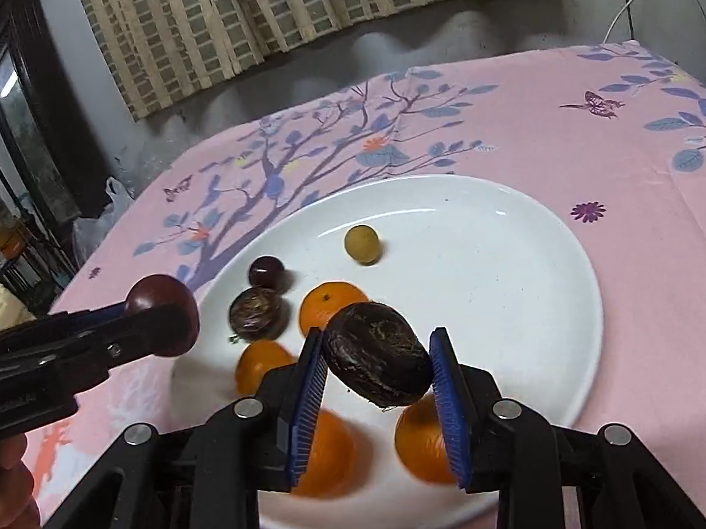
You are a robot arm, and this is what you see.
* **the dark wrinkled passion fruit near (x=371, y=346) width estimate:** 3.7 centimeters
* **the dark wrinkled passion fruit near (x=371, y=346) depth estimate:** 10.7 centimeters
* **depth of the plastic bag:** 102.8 centimeters
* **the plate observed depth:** 23.8 centimeters
